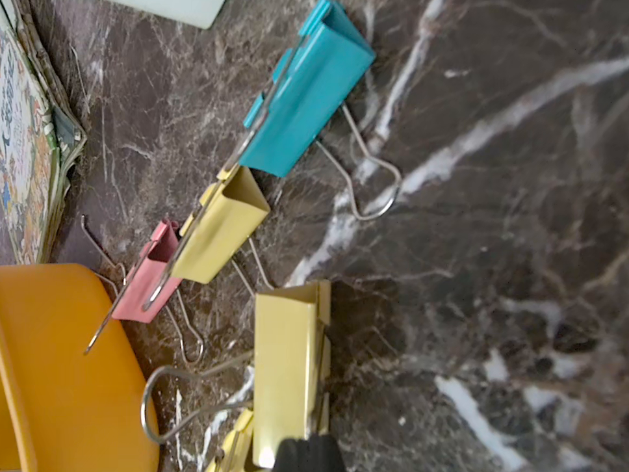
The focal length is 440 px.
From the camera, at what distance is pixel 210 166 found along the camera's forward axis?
0.622ft

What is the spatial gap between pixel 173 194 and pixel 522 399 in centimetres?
16.6

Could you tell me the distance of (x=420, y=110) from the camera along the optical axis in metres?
0.123

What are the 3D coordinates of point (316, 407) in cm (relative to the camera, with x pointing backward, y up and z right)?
(-13.1, -4.7, 0.0)

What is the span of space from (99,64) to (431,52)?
0.219m

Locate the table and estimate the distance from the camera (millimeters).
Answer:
(626, 228), 94 millimeters

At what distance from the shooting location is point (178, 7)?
0.166m

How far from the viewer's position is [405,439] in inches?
5.30

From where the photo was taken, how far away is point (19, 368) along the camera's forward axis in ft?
0.632

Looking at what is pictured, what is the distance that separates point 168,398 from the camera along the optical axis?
22.7 centimetres

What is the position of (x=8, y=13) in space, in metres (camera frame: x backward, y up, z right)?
(-0.320, 0.160, -0.236)

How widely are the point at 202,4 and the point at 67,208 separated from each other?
204mm

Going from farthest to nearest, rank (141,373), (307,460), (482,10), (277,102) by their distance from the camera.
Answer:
(141,373)
(277,102)
(482,10)
(307,460)

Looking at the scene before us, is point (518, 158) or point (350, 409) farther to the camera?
point (350, 409)

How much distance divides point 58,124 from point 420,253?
258 millimetres

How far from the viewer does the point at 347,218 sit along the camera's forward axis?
5.60 inches

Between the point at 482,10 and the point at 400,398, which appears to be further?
the point at 400,398

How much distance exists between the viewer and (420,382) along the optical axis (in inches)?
5.10
